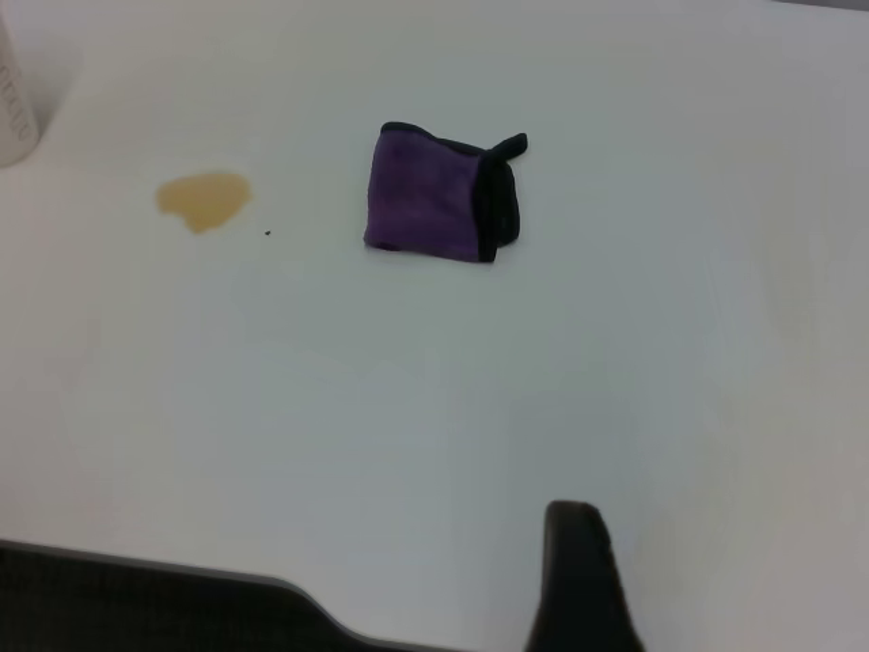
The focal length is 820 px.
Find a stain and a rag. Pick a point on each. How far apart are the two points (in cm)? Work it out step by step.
Stain: at (205, 198), depth ≈ 61.5 cm
Rag: at (431, 193), depth ≈ 60.7 cm
Gap across the image ≈ 16.7 cm
Depth gap = 61.5 - 60.7 = 0.8 cm
Total distance = √(gap across the image² + depth gap²) = √(16.7² + 0.8²) = 16.7 cm
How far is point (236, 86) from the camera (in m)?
0.68
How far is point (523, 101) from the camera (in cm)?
67.8
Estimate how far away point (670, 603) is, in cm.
46.4
